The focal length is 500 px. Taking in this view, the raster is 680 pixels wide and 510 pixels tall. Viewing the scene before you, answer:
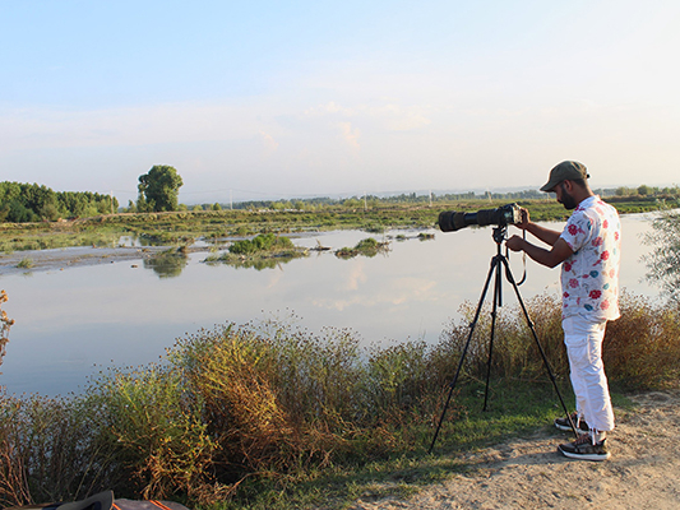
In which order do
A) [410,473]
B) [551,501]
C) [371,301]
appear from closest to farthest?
[551,501] < [410,473] < [371,301]

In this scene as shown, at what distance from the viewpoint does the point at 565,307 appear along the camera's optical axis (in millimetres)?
3370

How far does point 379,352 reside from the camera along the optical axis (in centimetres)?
501

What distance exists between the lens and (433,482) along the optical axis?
10.3 ft

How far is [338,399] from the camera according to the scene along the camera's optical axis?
169 inches

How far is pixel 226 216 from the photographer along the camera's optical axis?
49358 millimetres

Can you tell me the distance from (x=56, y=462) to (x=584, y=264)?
149 inches

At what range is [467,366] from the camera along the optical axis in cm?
518

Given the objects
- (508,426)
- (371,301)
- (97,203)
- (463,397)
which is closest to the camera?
(508,426)

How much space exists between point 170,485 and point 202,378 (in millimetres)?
716

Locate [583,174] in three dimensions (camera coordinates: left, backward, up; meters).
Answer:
(-1.69, -3.40, 0.56)

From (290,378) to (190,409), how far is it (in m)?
0.89

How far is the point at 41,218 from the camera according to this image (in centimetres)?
4489

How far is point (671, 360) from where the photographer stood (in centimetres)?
485

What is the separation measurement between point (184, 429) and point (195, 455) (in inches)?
9.1

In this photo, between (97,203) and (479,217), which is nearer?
(479,217)

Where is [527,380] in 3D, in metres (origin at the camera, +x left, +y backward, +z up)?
(-1.86, -4.89, -1.25)

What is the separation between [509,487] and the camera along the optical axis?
2998 millimetres

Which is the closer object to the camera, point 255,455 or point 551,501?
point 551,501

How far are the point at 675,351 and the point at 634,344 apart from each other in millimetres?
459

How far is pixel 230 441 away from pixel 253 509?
27.8 inches

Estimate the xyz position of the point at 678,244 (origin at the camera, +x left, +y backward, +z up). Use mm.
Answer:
(-5958, -8581, 191)

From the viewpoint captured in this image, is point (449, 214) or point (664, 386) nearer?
point (449, 214)
